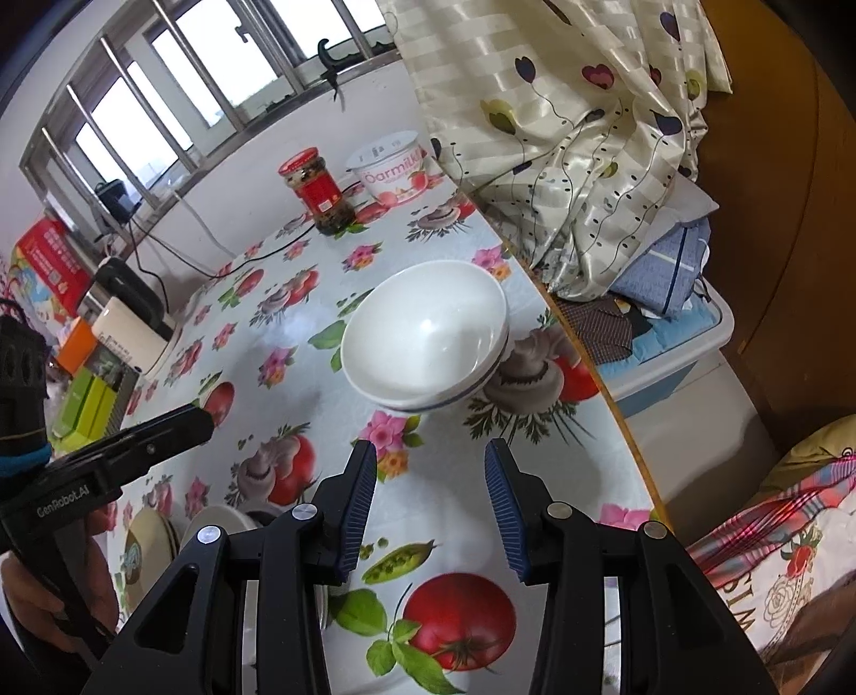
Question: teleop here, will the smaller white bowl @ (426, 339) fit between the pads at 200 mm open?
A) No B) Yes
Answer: B

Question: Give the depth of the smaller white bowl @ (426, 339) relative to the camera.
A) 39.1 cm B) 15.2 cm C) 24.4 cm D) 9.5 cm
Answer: C

